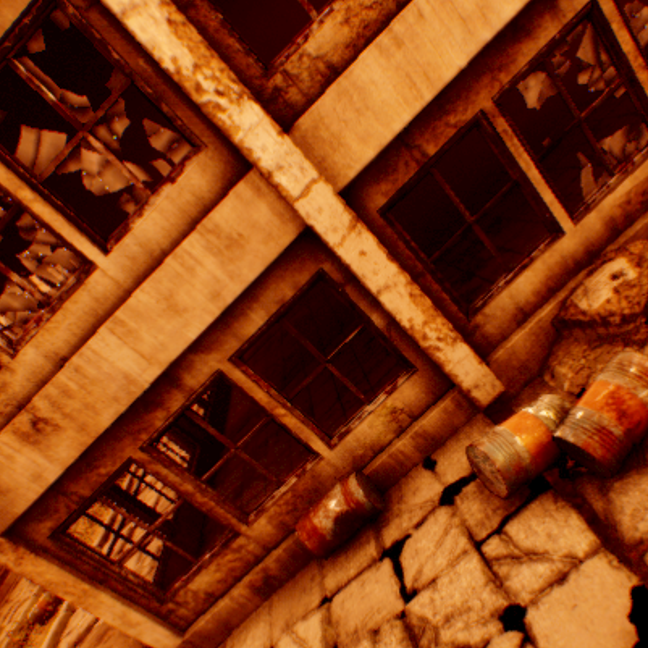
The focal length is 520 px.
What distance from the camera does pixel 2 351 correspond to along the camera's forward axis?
531cm

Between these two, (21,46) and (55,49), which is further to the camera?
(55,49)

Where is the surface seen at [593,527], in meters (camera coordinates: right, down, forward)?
(2.14, 1.60, 3.70)

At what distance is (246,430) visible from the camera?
10.7 meters

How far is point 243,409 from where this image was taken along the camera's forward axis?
12126 mm

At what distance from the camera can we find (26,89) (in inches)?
291

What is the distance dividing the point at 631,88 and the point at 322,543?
223 inches

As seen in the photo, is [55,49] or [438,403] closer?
[438,403]

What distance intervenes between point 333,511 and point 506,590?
2182 millimetres

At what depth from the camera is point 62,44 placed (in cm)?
726

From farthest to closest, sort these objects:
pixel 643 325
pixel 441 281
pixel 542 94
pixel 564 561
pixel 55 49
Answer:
pixel 542 94, pixel 55 49, pixel 441 281, pixel 643 325, pixel 564 561

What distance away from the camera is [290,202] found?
16.5 ft

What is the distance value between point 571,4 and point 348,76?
7.22 feet

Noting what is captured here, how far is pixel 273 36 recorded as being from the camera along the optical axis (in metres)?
11.9

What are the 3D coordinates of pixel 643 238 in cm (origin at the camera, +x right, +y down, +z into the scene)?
(348, -91, 547)

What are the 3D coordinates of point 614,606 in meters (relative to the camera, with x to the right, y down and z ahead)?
(1.91, 1.85, 2.98)

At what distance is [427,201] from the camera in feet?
42.1

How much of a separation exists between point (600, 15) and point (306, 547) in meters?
6.31

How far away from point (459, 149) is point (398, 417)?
884cm

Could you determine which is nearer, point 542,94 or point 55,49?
point 55,49

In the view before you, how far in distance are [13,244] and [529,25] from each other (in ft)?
33.6

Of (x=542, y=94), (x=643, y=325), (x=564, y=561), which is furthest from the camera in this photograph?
(x=542, y=94)

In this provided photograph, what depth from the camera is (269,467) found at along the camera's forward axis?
822 centimetres
